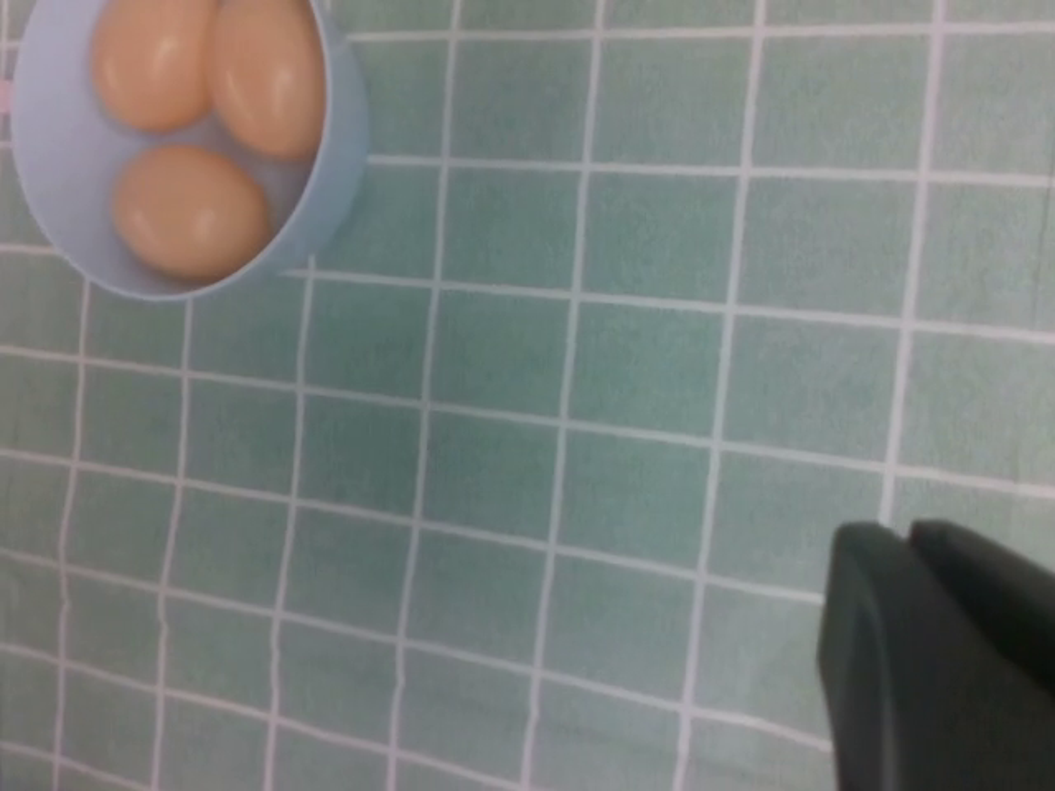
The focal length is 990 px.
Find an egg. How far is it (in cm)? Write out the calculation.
Pixel: (192, 213)
Edge pixels: (141, 260), (237, 164)
Size in pixels = √((237 − 141)² + (260 − 164)²) = 136 px
Real size ≈ 4.4 cm
Distance from the camera = focal length × real size / size in pixels = 990 × 4.4 / 136 = 32.0 cm
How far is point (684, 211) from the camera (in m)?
0.297
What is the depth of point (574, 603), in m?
0.313
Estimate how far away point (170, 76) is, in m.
0.321
